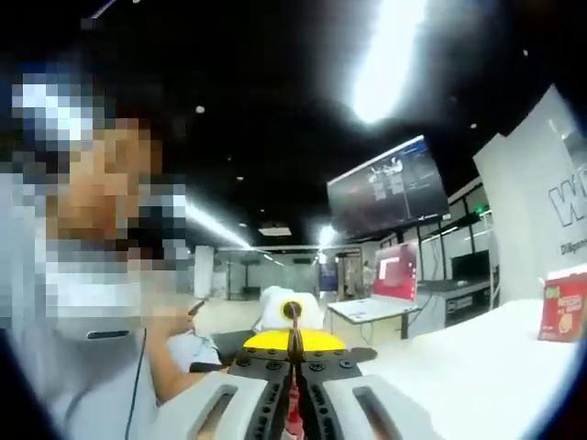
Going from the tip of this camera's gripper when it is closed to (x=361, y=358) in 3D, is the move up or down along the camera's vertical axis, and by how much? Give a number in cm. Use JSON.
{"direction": "down", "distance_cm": 29.5}

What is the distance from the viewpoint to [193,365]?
0.470m

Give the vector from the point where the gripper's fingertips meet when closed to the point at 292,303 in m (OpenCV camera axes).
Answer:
(-0.014, 0.024, 0.097)

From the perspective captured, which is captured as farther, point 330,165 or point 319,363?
point 330,165

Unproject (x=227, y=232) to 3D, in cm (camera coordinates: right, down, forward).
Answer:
(-186.6, -15.6, 514.4)

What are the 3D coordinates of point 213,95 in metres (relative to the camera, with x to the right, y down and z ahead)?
(-0.870, -1.524, 1.528)

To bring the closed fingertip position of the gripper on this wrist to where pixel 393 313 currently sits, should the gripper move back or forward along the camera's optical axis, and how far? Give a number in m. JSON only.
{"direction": "forward", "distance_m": 0.423}

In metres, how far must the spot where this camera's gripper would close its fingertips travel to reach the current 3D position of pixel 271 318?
0.111

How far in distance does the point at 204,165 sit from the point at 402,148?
2.876 metres

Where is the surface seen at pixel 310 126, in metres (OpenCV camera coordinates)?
(0.187, -1.330, 2.028)

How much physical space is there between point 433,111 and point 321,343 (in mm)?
2531

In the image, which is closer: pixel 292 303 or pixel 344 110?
pixel 292 303

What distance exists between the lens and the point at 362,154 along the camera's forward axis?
2424mm

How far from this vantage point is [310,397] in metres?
0.050

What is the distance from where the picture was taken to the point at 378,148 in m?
2.244

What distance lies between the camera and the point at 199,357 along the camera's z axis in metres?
0.541

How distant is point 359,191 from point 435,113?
6.132 feet

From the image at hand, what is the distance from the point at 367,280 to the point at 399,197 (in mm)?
4912

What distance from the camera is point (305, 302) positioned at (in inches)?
9.05

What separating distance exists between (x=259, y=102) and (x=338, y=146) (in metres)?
1.180

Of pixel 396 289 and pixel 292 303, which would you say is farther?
pixel 396 289

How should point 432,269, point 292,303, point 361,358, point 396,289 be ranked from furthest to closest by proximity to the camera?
1. point 432,269
2. point 396,289
3. point 361,358
4. point 292,303

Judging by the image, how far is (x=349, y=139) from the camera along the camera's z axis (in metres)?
2.182

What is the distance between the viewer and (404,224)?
0.665 m

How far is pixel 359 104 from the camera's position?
5.383 ft

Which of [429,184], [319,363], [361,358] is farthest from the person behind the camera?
[429,184]

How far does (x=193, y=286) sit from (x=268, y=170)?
367.1cm
